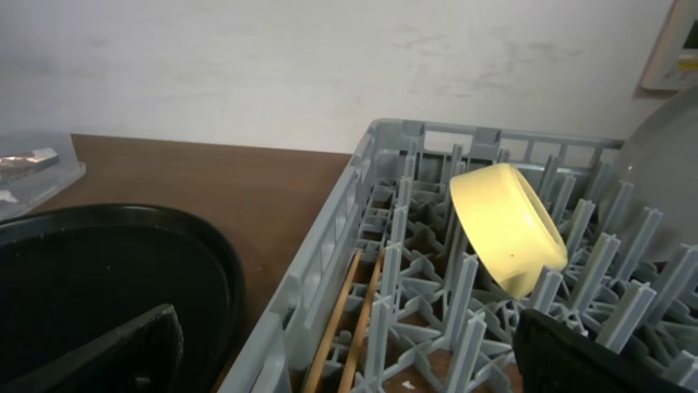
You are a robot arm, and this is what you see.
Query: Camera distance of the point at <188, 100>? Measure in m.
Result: I'd say 0.639 metres.
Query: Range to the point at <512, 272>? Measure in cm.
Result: About 26.5 centimetres.
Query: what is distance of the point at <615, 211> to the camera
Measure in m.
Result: Maybe 0.378 metres.
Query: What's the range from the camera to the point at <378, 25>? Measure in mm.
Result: Roughly 544 millimetres from the viewpoint.
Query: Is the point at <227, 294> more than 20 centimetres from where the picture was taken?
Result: yes
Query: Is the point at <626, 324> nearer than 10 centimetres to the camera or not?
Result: no
